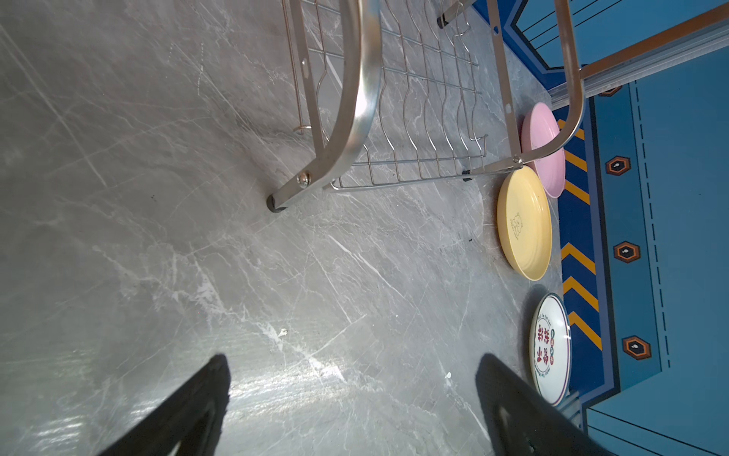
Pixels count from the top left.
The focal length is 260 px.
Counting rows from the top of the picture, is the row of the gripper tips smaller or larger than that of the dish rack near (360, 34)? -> larger
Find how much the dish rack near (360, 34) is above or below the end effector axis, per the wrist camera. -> up: 10.5 centimetres
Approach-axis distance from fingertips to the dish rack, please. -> 5.8 centimetres
